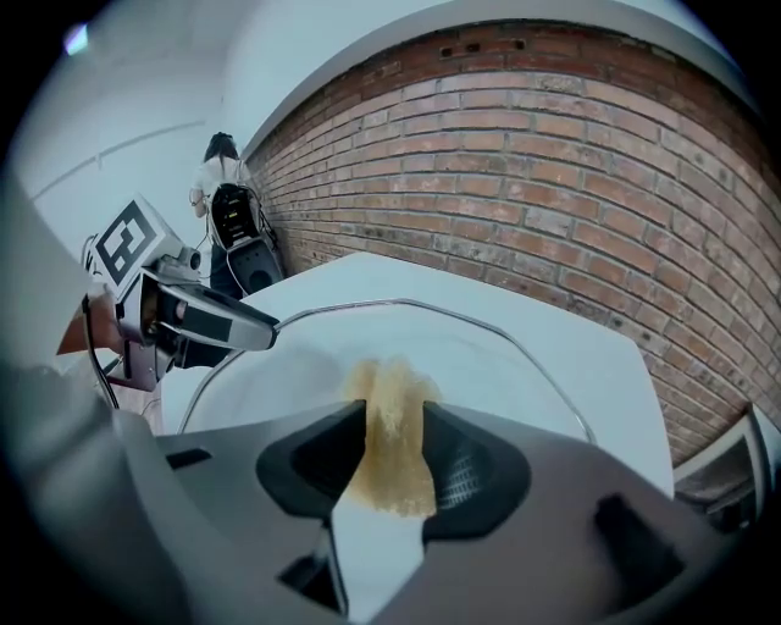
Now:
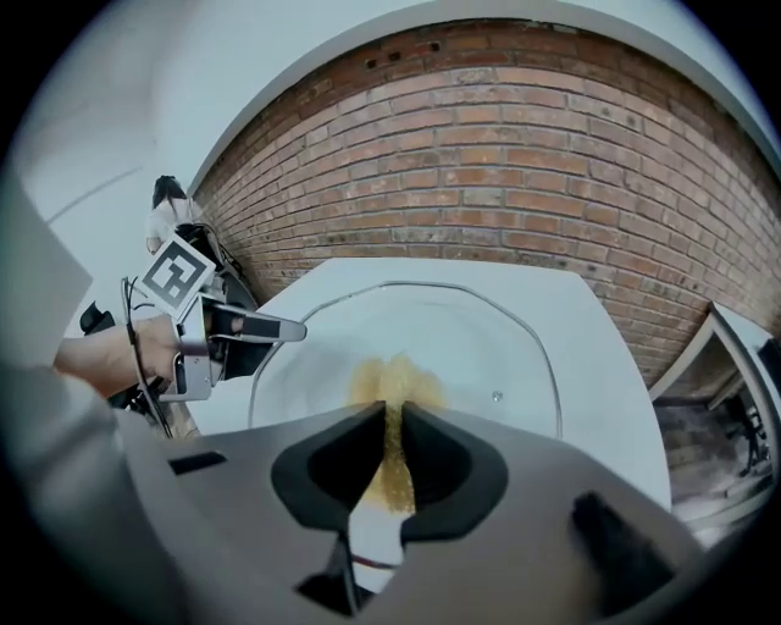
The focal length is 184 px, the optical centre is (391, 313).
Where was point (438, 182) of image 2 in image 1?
[500, 193]
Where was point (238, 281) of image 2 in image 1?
[270, 252]
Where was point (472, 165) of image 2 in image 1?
[543, 182]
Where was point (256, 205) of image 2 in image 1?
[303, 181]
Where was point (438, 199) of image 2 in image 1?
[496, 213]
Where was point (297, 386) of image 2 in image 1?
[263, 396]
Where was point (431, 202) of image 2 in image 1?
[486, 213]
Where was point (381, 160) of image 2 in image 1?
[439, 156]
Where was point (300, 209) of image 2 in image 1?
[344, 193]
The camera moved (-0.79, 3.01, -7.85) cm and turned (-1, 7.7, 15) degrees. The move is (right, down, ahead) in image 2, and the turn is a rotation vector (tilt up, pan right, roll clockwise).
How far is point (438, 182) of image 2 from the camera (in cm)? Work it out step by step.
Same point in image 1: (500, 193)
Lens distortion: too large to triangulate
Estimated depth ~ 48.3 cm
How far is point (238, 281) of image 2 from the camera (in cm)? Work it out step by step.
Same point in image 1: (270, 252)
Lens distortion: too large to triangulate
Estimated depth ~ 115.4 cm
